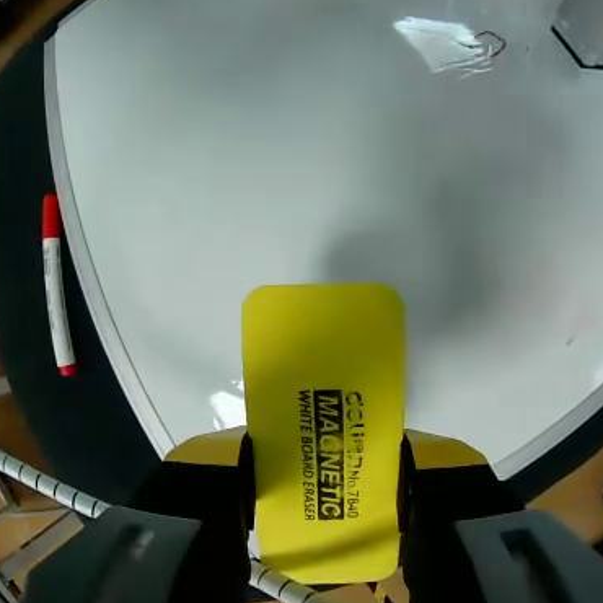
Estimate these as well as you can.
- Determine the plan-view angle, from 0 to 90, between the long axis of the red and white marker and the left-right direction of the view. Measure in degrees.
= 79
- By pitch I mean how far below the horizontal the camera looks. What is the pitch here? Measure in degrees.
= 83
